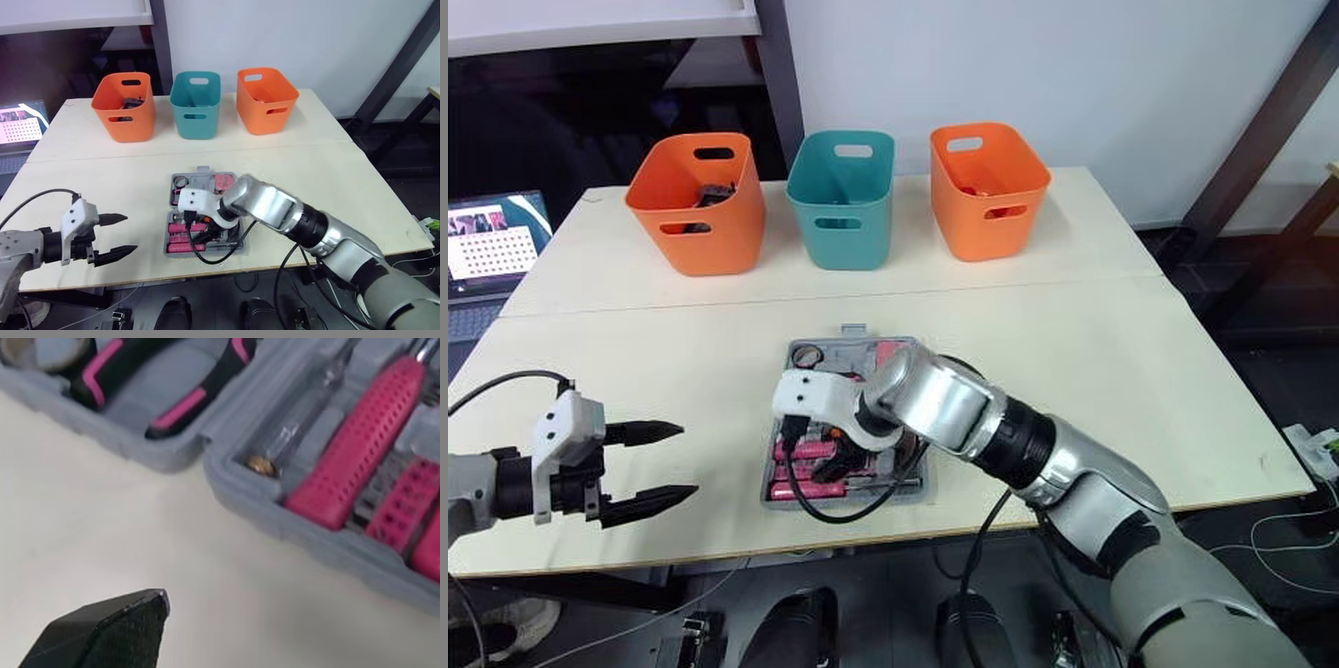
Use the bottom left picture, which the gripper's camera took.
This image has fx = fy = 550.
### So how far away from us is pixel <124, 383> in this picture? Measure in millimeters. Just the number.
256

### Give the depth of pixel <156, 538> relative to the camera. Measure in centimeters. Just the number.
22.1

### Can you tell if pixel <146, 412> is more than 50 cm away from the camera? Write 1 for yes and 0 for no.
0

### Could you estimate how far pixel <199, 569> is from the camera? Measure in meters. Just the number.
0.212

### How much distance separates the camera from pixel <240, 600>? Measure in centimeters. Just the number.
20.3

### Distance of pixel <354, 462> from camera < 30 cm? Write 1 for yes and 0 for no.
1

